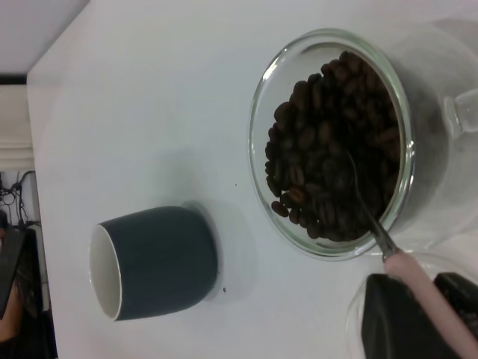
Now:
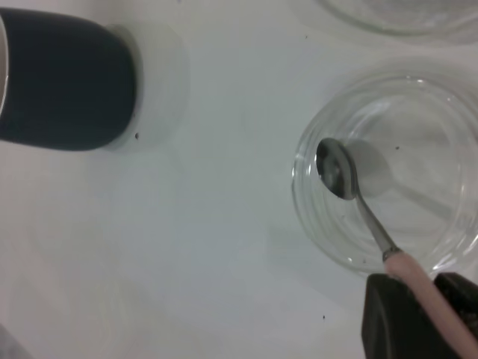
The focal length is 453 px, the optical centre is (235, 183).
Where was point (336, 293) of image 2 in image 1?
out of view
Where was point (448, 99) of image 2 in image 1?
[461, 272]
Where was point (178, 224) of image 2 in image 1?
out of view
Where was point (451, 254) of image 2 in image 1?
out of view
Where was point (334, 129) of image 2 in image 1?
hidden
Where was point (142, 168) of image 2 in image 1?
[233, 317]
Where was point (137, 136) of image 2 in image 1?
[224, 290]
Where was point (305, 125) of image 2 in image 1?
[354, 288]
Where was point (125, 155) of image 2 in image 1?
[218, 305]
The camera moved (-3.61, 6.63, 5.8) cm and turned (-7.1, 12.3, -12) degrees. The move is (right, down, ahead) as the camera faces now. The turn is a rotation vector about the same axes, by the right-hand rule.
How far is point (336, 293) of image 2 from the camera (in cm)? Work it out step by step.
Match in image 1: out of view, so can't triangulate
Depth: about 22.5 cm
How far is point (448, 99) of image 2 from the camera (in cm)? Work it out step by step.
Match in image 1: (461, 272)
Lens distortion: small
Corrected for the turn = (461, 272) rotated by (7.1, -12.3, 12) degrees = (332, 242)
Shift in y = 242 - 99 = 143 px
Pixels from centre = 242 - 183 = 59 px
Depth = (focal length * move down - pixels from centre * move ahead) / shift = (453 * 6.63 - 59 * 5.8) / 143 = (3003.39 - 342.2) / 143 = 2661.19 / 143 = 18.6 cm
